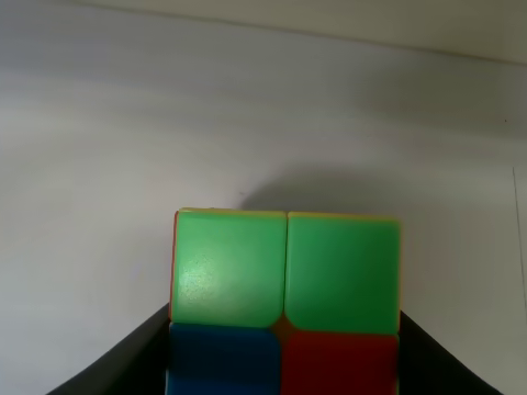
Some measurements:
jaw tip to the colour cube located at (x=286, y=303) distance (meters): 0.016
